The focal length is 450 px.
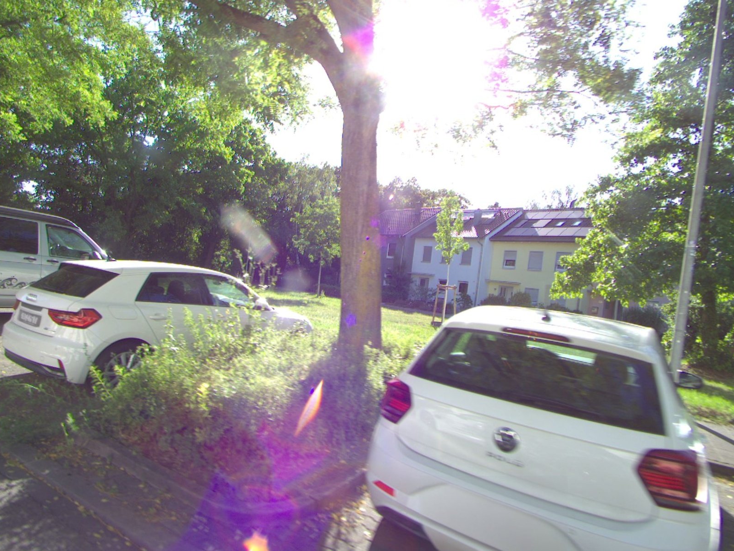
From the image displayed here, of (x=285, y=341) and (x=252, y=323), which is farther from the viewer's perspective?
(x=285, y=341)

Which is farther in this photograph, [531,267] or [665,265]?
[531,267]

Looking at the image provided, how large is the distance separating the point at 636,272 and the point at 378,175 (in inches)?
419

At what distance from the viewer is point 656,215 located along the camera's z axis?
46.0 feet

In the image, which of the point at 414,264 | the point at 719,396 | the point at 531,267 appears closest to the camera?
the point at 719,396

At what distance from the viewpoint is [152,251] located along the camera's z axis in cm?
4167

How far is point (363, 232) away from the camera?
526 cm

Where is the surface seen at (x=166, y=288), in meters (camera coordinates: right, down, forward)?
(-2.30, 0.14, 5.10)

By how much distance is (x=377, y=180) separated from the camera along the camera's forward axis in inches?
214

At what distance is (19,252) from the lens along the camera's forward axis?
7.98m

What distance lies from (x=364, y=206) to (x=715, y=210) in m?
11.0

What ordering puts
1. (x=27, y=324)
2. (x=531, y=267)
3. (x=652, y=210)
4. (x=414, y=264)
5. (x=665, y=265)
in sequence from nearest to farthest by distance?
1. (x=27, y=324)
2. (x=665, y=265)
3. (x=652, y=210)
4. (x=531, y=267)
5. (x=414, y=264)

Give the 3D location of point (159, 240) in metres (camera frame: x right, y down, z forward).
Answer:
(-20.99, -3.43, 45.19)

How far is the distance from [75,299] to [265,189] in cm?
3648

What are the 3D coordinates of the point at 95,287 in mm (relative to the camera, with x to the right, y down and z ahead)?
(-2714, 115, 4418)

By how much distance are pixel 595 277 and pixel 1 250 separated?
690 inches

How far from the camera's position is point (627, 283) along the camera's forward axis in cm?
1257

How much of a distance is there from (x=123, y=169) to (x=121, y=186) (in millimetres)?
882

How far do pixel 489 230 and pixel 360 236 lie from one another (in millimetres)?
34163

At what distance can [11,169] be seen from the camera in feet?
83.1

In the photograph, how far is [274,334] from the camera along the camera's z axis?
5433 mm

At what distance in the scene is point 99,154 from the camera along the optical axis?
93.6 feet

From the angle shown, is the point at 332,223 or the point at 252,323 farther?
the point at 332,223
